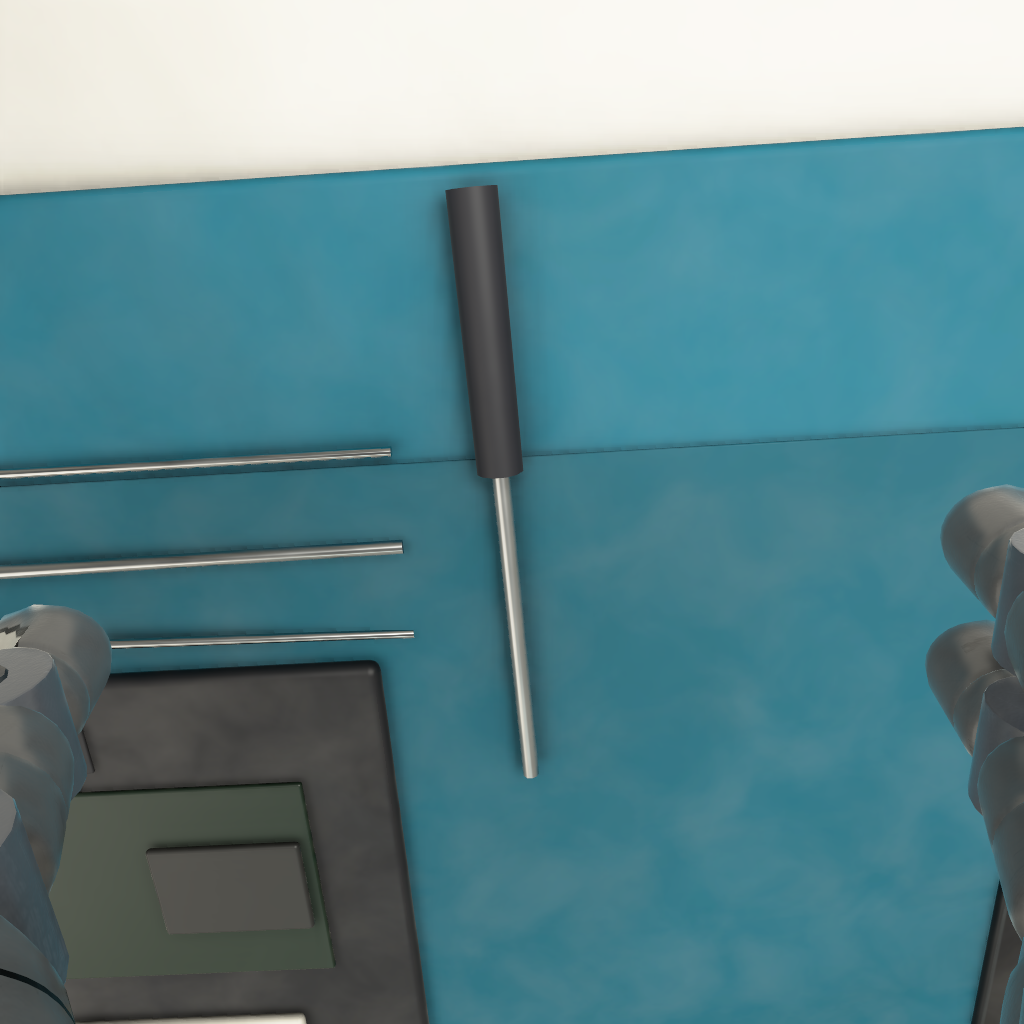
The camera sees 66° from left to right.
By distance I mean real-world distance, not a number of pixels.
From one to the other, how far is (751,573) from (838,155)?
0.156 metres

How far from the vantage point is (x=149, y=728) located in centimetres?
33.9

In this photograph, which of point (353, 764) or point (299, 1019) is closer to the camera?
point (353, 764)

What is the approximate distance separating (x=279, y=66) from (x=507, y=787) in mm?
302

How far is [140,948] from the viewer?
37.9 centimetres

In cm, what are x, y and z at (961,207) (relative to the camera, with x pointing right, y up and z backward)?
(15.7, 10.6, -27.4)

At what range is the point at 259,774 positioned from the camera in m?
0.347

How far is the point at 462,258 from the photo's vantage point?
0.266 m

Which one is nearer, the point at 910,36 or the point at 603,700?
the point at 910,36

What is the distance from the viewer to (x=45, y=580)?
1.058 ft

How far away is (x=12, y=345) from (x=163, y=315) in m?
0.059

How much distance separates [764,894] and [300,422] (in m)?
0.308

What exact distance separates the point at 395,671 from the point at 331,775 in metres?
0.057

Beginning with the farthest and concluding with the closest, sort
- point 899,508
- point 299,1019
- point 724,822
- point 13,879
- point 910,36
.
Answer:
point 299,1019 > point 724,822 > point 899,508 > point 910,36 > point 13,879

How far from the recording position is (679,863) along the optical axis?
1.223 feet

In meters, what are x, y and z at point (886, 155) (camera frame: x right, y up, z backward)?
(0.128, 0.122, -0.269)

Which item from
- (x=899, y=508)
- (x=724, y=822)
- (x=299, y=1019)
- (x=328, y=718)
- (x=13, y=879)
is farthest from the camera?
(x=299, y=1019)

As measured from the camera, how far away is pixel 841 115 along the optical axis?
275mm

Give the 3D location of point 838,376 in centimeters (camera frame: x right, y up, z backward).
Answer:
(12.2, 5.1, -29.5)

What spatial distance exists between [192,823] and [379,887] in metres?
0.090

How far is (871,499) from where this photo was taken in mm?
309

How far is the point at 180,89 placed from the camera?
27.3 cm

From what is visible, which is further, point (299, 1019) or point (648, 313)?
point (299, 1019)
